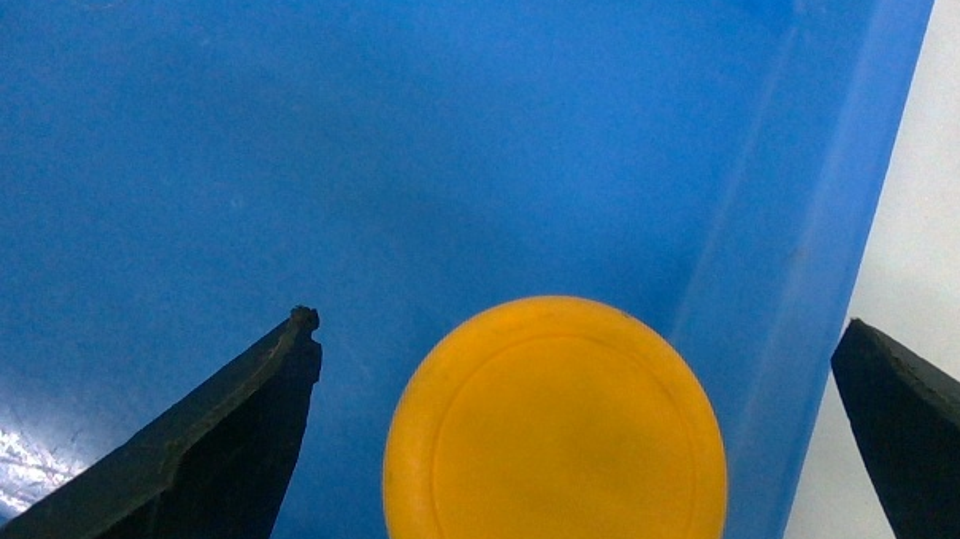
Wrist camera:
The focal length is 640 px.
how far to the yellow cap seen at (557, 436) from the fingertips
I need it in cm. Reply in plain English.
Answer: The gap from the gripper tips to the yellow cap seen at (557, 436) is around 3.0 cm.
